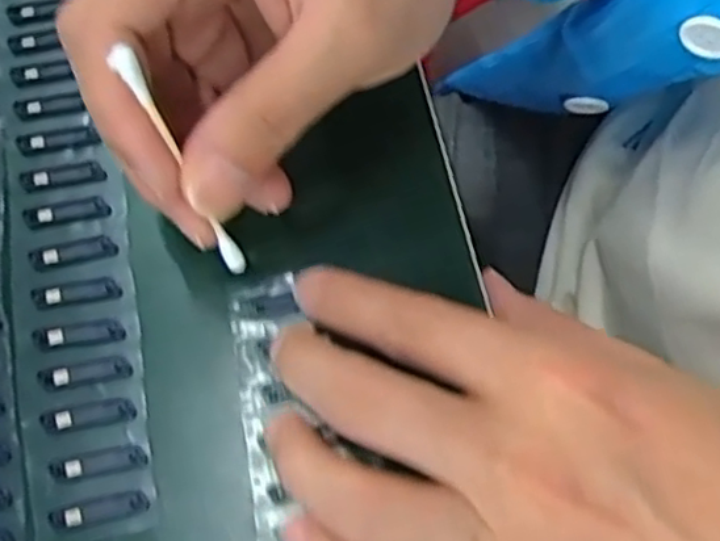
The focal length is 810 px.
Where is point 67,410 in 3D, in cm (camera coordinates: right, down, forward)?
(-8.7, 4.2, 24.1)

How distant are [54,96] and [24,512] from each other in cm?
13.6

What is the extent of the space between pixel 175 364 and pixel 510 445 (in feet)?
0.361

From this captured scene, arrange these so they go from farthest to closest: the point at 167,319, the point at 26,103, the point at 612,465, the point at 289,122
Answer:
1. the point at 26,103
2. the point at 167,319
3. the point at 289,122
4. the point at 612,465

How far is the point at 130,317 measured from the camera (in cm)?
25.0

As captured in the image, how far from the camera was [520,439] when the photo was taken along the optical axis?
18.3 cm

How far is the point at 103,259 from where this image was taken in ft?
0.843

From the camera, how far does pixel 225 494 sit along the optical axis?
0.759 feet

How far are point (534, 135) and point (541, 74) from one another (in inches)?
2.86

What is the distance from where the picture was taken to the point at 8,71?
28.1 centimetres

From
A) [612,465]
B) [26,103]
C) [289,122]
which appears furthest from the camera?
[26,103]

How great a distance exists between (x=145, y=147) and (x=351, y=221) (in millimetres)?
79

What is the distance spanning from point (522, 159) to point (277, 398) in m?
0.276

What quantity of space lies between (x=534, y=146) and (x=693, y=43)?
179mm

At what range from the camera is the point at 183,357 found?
0.808 ft

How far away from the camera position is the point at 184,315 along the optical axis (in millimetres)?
251

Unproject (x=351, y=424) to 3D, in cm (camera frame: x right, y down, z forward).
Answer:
(-0.2, 3.8, 19.6)

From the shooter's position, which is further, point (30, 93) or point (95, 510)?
point (30, 93)

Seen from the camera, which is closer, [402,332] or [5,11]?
[402,332]

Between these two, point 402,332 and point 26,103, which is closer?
point 402,332

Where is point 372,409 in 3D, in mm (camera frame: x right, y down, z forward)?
(3, 34, 197)

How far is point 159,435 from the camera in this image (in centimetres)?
23.8

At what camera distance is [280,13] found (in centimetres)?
21.9
